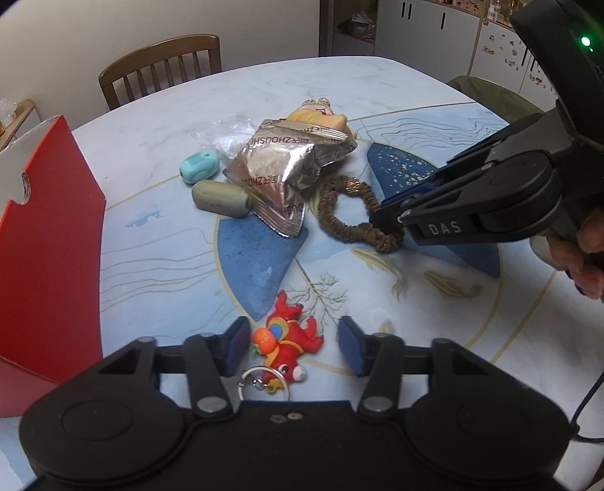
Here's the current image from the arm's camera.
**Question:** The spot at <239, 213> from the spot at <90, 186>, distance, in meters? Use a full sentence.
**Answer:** The spot at <90, 186> lies at a distance from the spot at <239, 213> of about 0.15 m.

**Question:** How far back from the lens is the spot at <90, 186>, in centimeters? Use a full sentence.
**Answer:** The camera sees the spot at <90, 186> at a depth of 20 cm.

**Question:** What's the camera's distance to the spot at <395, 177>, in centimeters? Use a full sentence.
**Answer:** The estimated depth of the spot at <395, 177> from the camera is 25 cm.

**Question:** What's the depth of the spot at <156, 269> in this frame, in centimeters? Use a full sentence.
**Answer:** The spot at <156, 269> sits 19 cm from the camera.

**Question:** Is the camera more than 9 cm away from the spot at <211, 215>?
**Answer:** Yes

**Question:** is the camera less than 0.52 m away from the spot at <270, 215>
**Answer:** Yes

